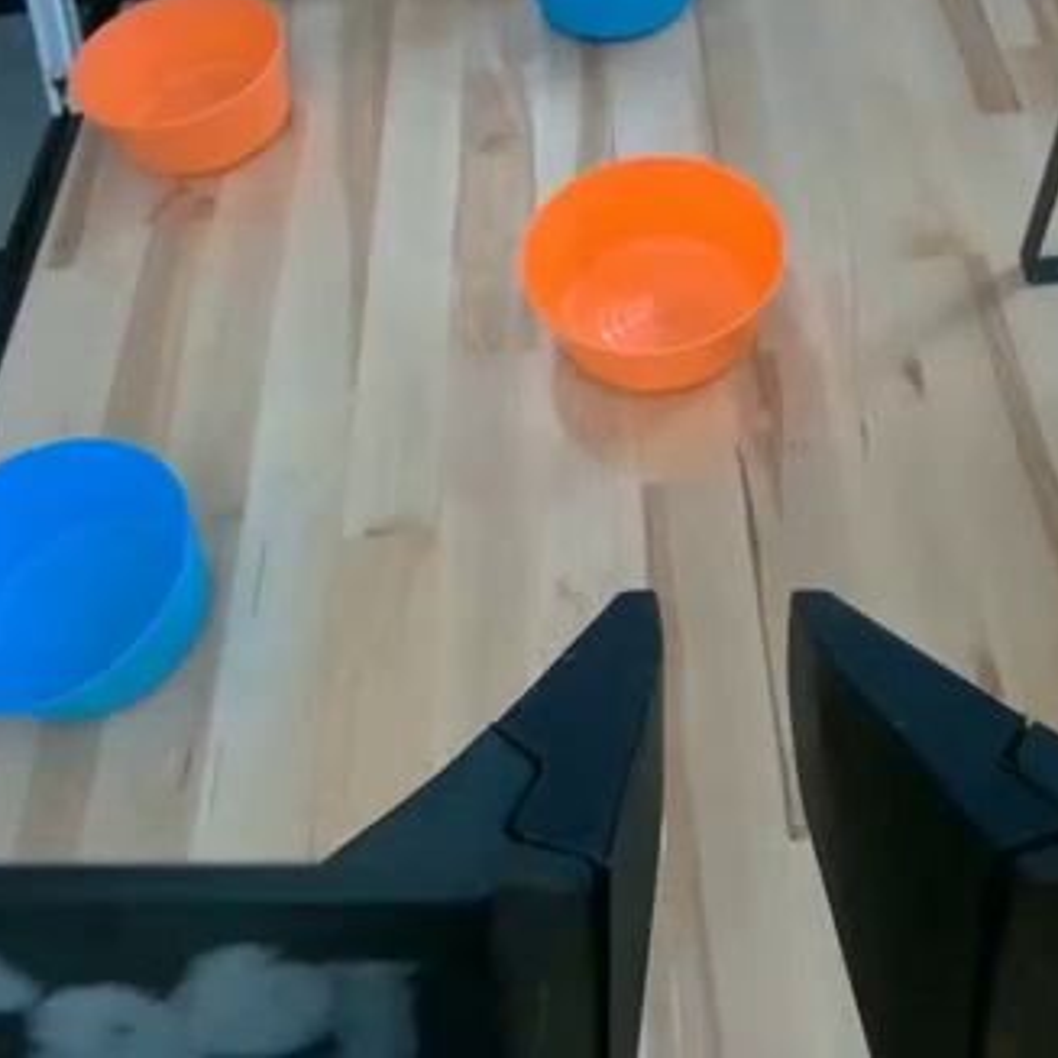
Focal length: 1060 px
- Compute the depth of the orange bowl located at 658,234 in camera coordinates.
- Roughly 514 millimetres from the viewpoint.
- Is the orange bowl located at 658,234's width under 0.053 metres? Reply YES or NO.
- NO
